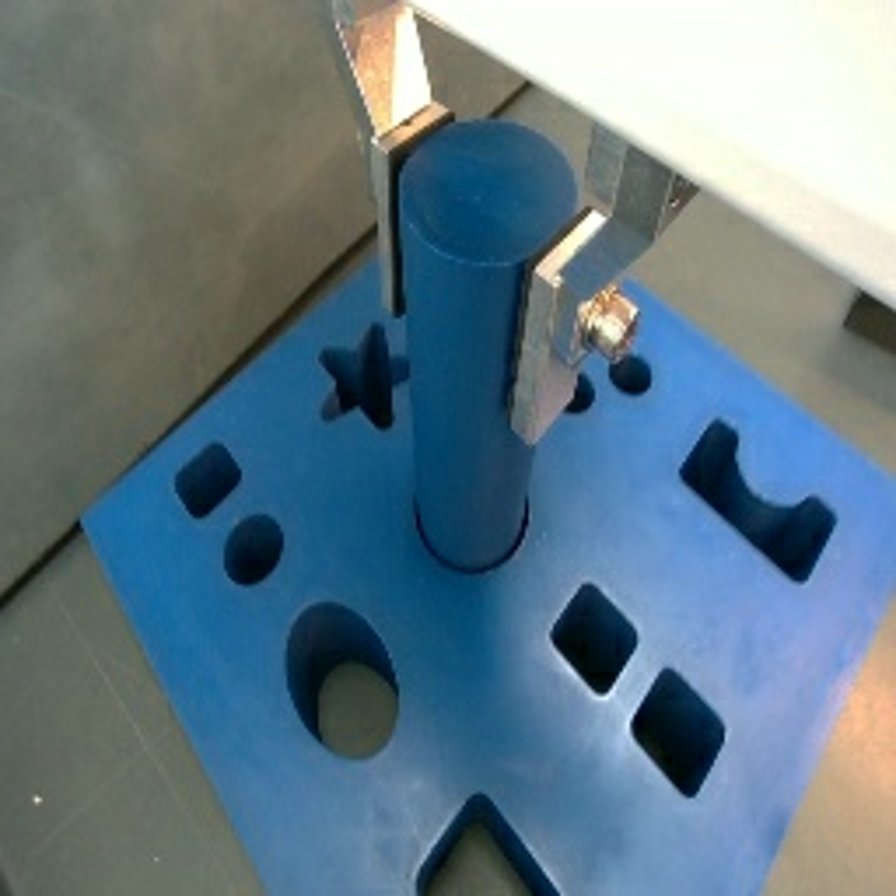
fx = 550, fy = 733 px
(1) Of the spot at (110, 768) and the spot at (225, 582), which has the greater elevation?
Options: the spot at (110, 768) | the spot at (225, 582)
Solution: the spot at (225, 582)
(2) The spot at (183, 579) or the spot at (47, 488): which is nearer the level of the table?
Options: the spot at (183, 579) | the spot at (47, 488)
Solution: the spot at (47, 488)
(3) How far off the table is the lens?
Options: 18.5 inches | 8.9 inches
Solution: 8.9 inches
